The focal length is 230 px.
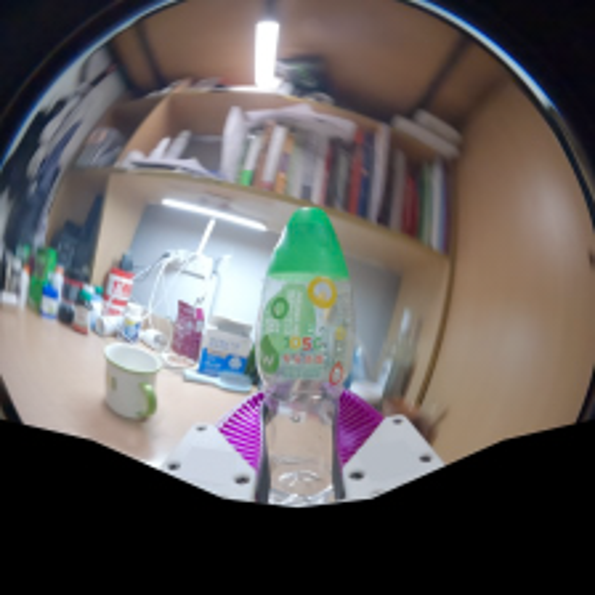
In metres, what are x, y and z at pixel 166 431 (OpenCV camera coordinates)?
(-0.192, 0.197, 0.253)

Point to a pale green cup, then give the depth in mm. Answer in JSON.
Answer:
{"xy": [131, 381], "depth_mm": 231}

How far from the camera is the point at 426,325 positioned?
54.2 cm

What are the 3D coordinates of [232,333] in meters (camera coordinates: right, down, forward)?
(-0.166, 0.094, 0.572)

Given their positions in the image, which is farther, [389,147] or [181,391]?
[389,147]

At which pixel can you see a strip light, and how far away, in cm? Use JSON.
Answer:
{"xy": [213, 211], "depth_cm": 53.1}

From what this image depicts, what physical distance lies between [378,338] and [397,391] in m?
0.323

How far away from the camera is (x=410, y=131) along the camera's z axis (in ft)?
1.600

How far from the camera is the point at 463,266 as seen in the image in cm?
46.7

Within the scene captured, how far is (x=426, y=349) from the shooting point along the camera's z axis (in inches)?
20.13

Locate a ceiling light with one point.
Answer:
(266, 46)

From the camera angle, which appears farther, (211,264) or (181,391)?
(211,264)

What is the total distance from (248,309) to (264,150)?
532 mm

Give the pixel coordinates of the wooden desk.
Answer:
[67,373]

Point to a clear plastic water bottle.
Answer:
[304,359]

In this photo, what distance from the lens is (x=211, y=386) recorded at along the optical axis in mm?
490

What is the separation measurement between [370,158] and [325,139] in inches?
5.44

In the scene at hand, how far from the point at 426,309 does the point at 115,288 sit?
927 millimetres

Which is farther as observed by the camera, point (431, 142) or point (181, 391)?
point (431, 142)

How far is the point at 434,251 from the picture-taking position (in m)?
0.492

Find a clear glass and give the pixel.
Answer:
(399, 346)

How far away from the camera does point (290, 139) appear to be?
523 millimetres

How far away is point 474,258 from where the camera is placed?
428 mm
